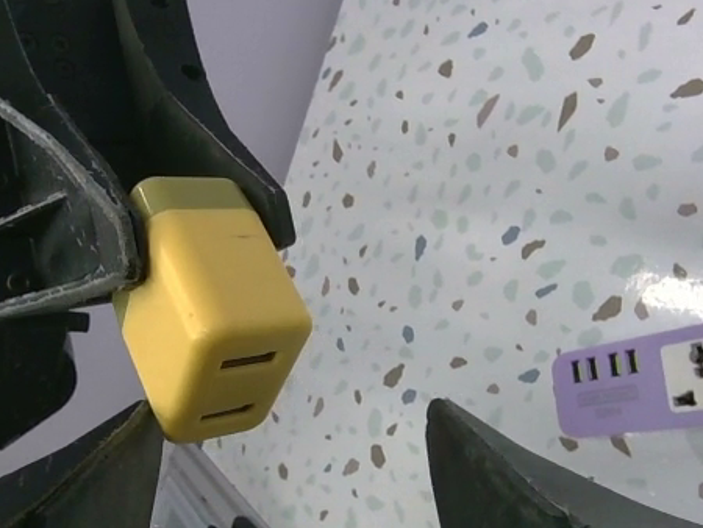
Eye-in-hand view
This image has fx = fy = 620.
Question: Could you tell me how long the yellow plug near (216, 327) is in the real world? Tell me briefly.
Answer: It's 57 millimetres long.

